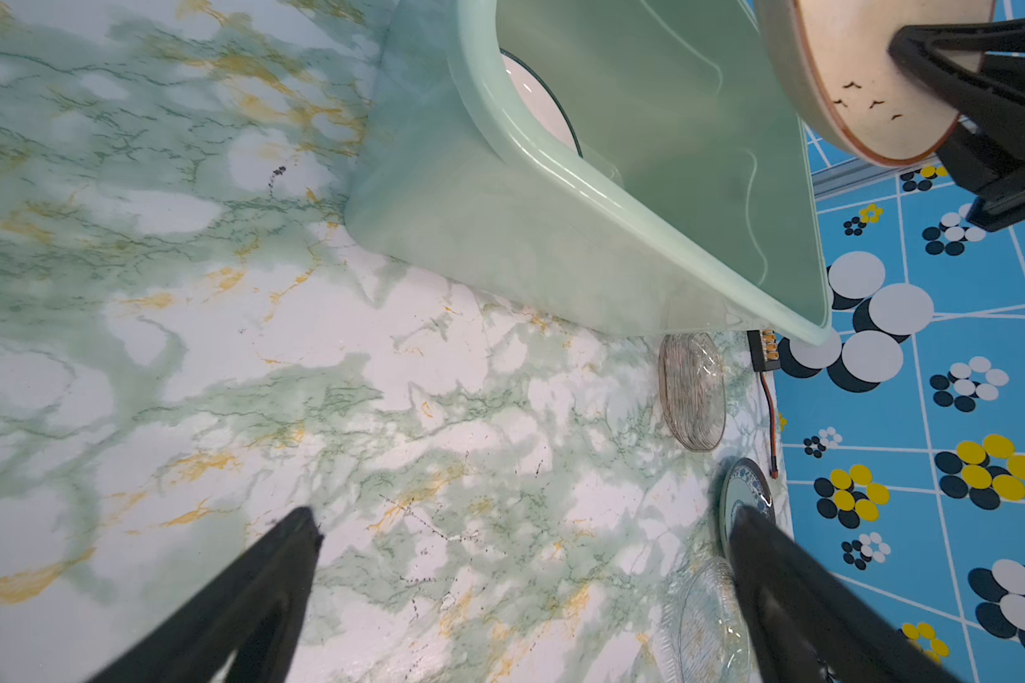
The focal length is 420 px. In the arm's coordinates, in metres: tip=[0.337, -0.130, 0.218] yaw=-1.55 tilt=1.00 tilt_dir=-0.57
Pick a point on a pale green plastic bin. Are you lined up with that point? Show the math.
Pale green plastic bin: at (656, 236)
Spot straight below the gripper: (280, 472)
Offset right in the image: about 0.094 m
Offset up in the image: about 0.097 m
Image right, in the arm's axes = (cos(yaw), sin(yaw)) = (cos(-1.55), sin(-1.55)) = (0.021, -1.000)
Image up, in the arm's axes = (-sin(yaw), cos(yaw)) = (1.000, 0.021)
Move = offset right * image right + offset up * image up = 0.094 * (0.021, -1.000) + 0.097 * (1.000, 0.021) = (0.099, -0.092) m
Goal = tip + move = (0.337, -0.130) + (0.099, -0.092) = (0.436, -0.222) m
Distance to move = sqrt(0.099^2 + (-0.092)^2) = 0.135 m
Lined up (within 0.02 m)? 0.135 >= 0.02, so no
